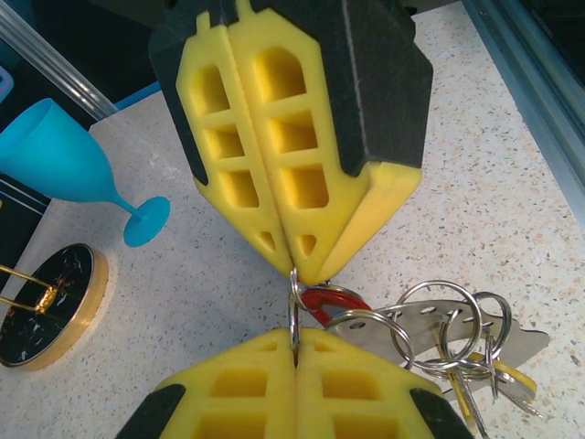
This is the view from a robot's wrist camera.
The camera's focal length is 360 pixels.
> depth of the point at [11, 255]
56.8 cm
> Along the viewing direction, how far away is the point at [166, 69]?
8.4 cm
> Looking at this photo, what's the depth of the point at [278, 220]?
8.5 cm
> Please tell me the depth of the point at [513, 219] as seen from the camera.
24.0 cm
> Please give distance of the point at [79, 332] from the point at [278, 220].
39.9 cm
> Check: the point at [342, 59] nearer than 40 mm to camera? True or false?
false
